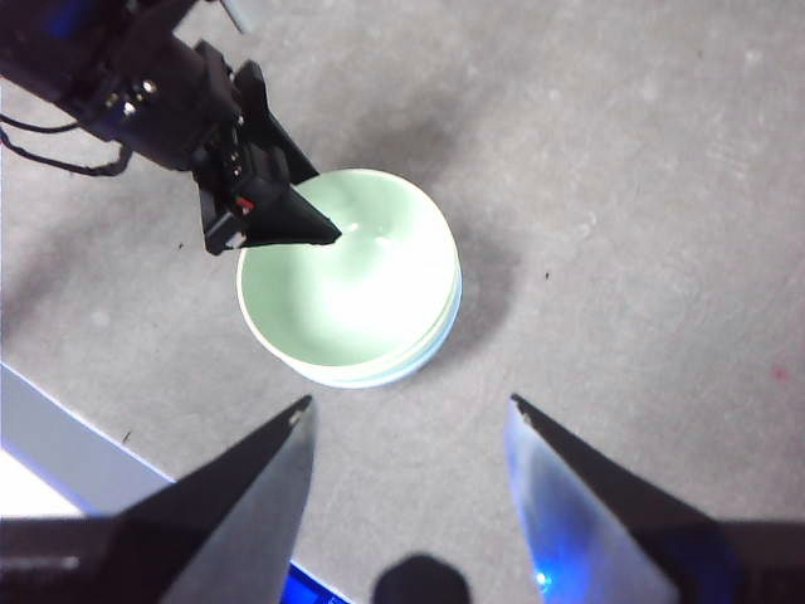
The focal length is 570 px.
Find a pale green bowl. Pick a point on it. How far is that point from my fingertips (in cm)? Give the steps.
Where the fingertips would meet: pixel (411, 409), depth ≈ 13.4 cm
Pale green bowl: pixel (340, 308), depth ≈ 40.1 cm
Forward = object depth - fingertip depth = 40.1 - 13.4 = 26.7 cm
Right of the fingertips ≈ -5.1 cm
Down from the fingertips ≈ -2.0 cm
Total distance = √(forward² + right² + down²) = √(26.7² + (-5.1)² + (-2.0)²) = 27.3 cm
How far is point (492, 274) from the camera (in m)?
0.420
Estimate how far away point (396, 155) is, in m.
0.475
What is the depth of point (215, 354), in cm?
43.1
